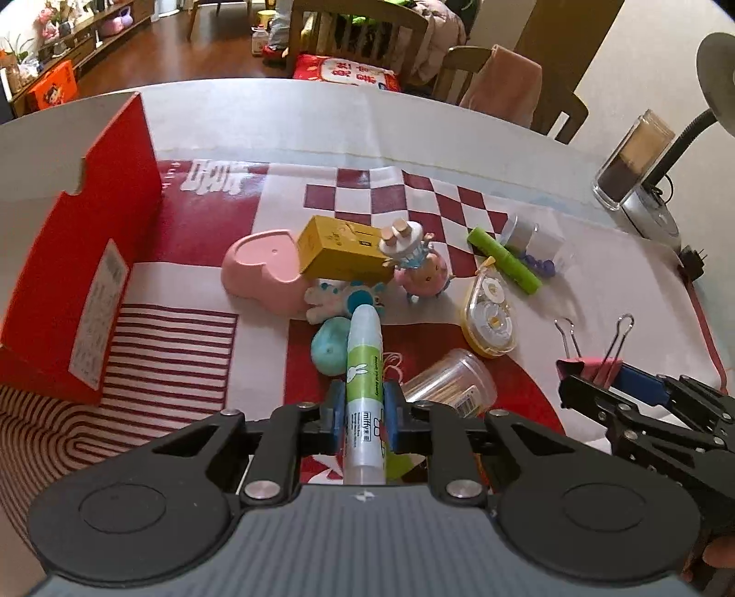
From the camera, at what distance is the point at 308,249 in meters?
0.222

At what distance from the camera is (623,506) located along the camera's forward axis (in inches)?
1.64

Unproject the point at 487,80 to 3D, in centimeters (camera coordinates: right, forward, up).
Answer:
(32.2, 70.6, 58.7)

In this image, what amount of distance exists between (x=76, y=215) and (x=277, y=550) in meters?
0.203

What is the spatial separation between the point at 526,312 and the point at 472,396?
0.452ft

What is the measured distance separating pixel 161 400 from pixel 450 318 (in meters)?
0.212

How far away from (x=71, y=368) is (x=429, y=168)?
1.228 ft

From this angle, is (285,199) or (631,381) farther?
(285,199)

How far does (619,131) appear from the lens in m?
0.657

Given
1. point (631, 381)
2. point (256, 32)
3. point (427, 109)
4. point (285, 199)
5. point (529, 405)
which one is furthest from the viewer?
point (256, 32)

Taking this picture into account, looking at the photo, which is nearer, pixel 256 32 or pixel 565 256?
pixel 565 256

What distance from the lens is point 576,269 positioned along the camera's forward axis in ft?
1.076

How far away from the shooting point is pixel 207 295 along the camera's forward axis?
0.233 metres

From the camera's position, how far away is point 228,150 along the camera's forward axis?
314mm

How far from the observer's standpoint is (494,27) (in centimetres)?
132.3

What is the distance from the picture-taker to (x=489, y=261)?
279 mm

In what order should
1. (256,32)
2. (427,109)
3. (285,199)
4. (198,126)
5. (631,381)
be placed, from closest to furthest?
(631,381), (285,199), (198,126), (427,109), (256,32)

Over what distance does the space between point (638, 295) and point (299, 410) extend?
1.456ft

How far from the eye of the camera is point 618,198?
0.411 meters

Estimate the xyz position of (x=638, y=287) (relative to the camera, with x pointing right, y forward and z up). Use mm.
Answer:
(365, 347, 27)

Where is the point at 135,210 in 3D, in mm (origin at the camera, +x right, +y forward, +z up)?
(-179, 222, 77)

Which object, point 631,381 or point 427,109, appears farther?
point 427,109

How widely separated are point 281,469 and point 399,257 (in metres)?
0.162
